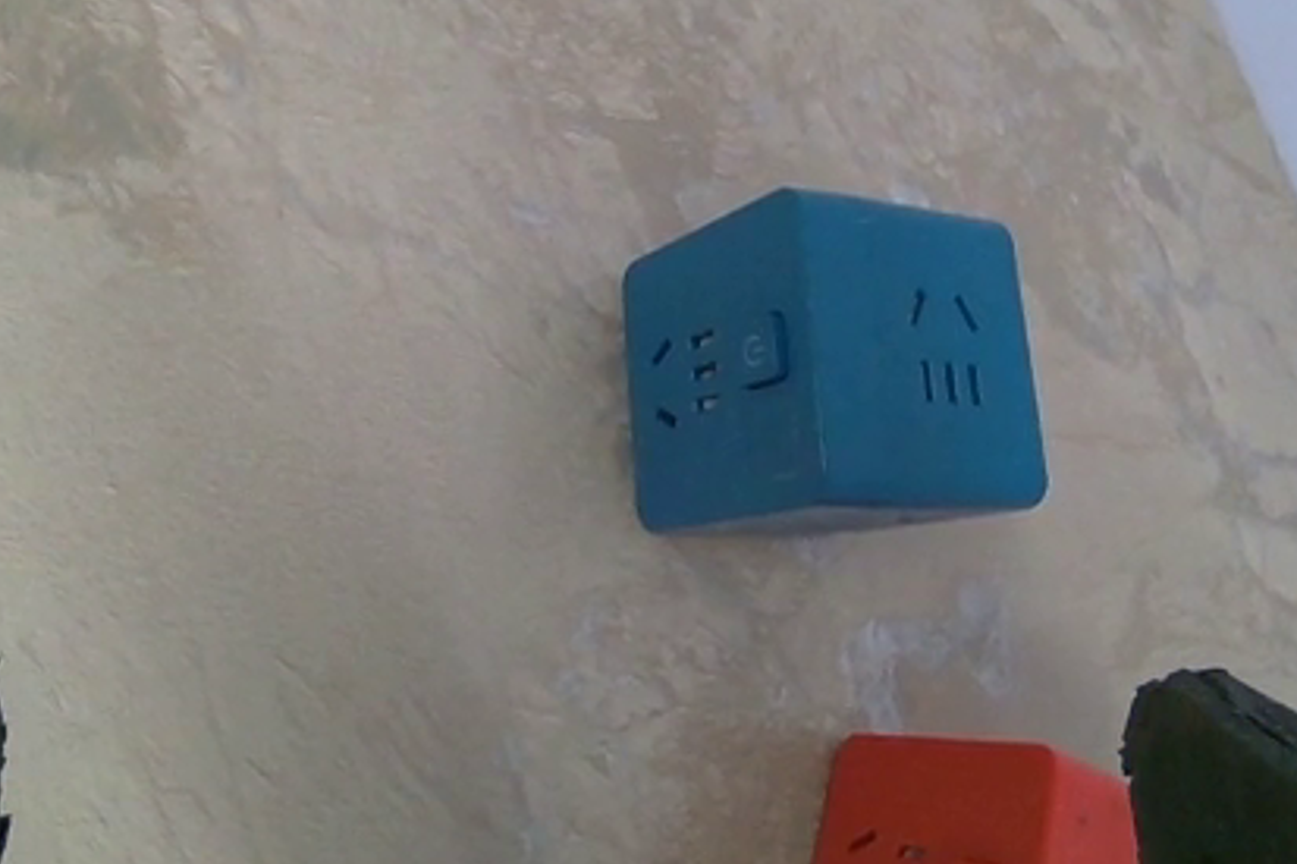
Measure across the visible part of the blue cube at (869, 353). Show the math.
True size ≈ 8.0 cm
Edges: (629, 369), (1027, 344)
Size in the image = √((1027 - 629)² + (369 - 344)²) = 399 px
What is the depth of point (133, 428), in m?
0.214
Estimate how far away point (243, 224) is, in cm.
23.3
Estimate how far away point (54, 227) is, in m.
0.215
